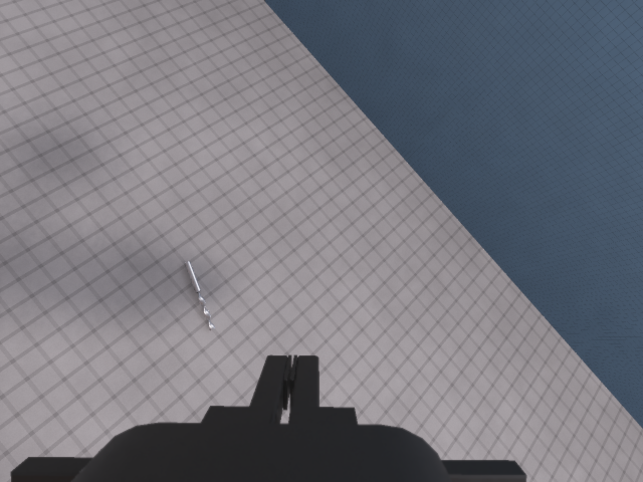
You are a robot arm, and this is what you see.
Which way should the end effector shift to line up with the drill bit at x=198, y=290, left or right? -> For the drill bit at x=198, y=290, it's left.
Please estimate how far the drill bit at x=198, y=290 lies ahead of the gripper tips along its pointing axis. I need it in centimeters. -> I'd say 10.3 cm.
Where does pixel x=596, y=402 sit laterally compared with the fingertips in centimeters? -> That's 28.4 cm to the right.
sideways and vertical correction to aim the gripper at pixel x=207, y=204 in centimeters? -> Adjust 8.0 cm to the left and 7.9 cm up.
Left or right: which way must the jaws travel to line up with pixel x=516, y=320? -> Should be right.
